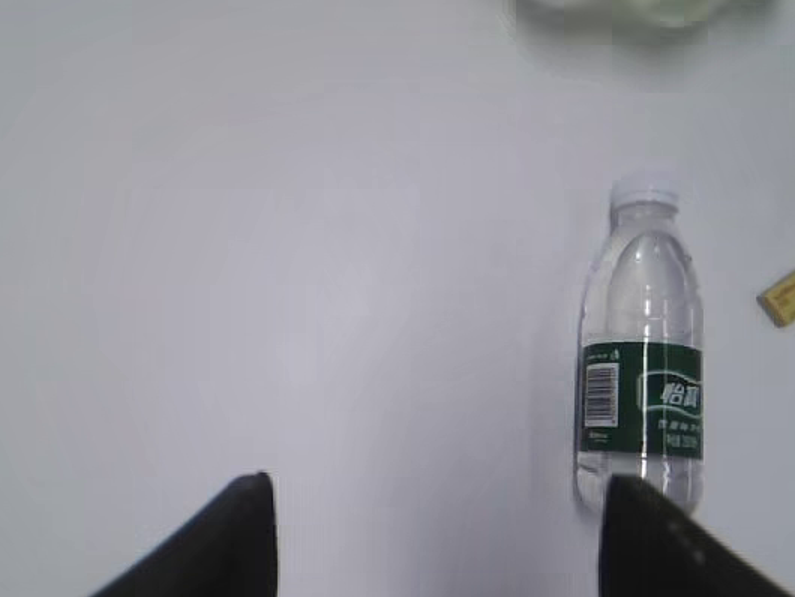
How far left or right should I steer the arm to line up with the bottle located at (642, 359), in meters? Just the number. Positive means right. +0.104
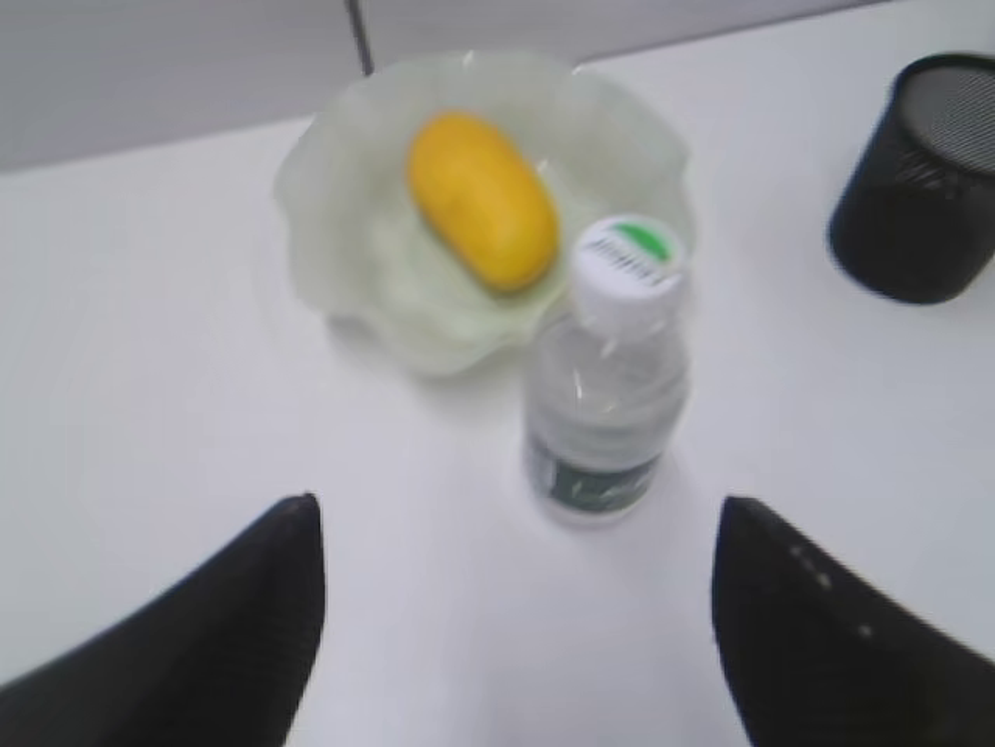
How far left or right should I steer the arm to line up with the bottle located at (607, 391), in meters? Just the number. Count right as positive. +0.032
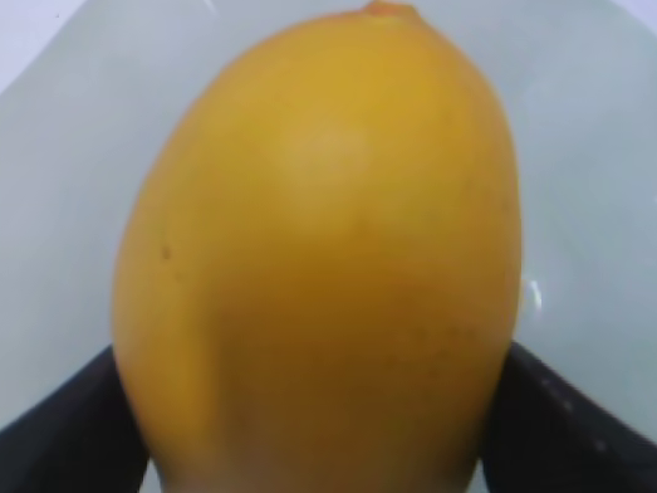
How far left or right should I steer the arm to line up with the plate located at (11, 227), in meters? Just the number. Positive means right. -0.082
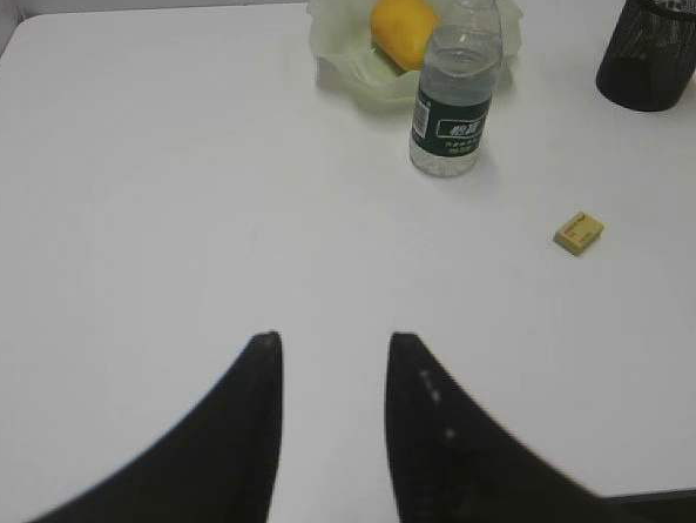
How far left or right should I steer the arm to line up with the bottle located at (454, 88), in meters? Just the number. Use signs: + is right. +0.094
